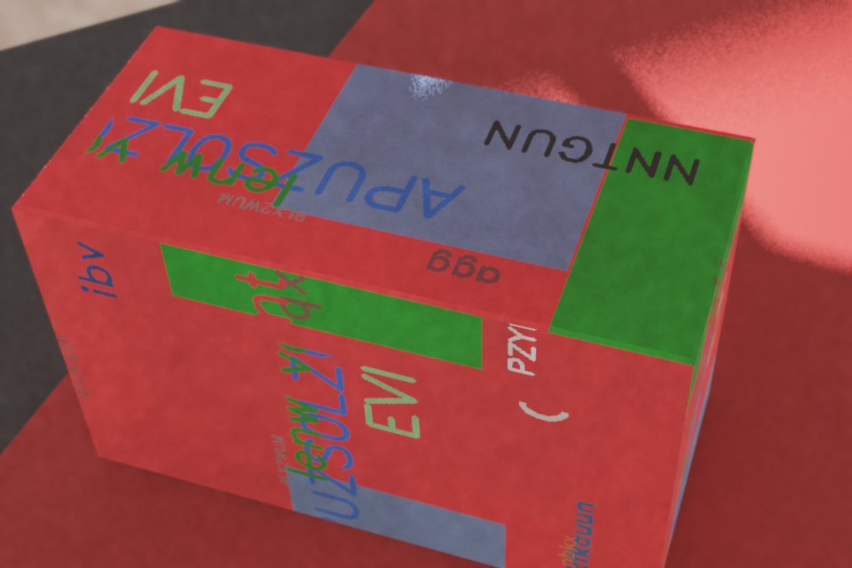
Q: hey which is further back, pixel (742, 31) or the box @ (392, 296)
A: Pixel (742, 31) is more distant.
Q: Tell me how far into the scene pixel (523, 480) sits, measured from the camera. [mm]
A: Roughly 259 mm from the viewpoint.
Q: distance from camera to pixel (618, 132) (mm)?
A: 260 mm from the camera.
Q: Identify whichever of pixel (666, 205) and pixel (627, 106) lies farther from the camera.
A: Pixel (627, 106) is further.
Q: Along the optical axis, what's the offset from pixel (776, 510) to pixel (16, 253) (mm)?
A: 83 mm farther.
Q: Quick check: how far is the box @ (392, 296) from pixel (776, 510) (mm)?
A: They're about 111 mm apart.
